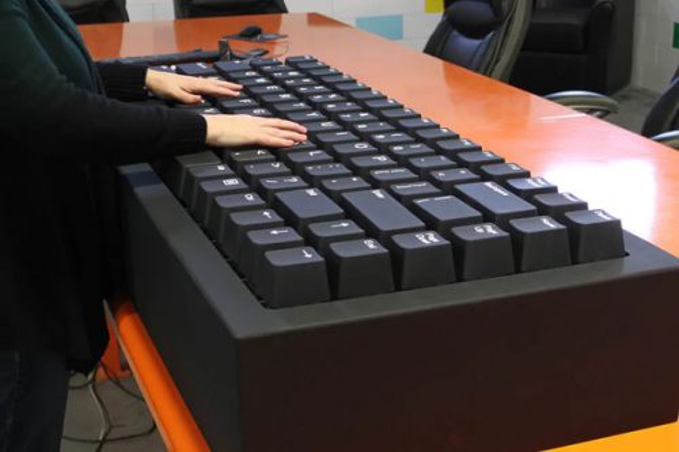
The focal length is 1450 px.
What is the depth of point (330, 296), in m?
2.084
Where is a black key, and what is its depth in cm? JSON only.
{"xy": [380, 213], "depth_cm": 220.4}
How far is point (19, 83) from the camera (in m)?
2.416
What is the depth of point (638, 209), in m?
2.750
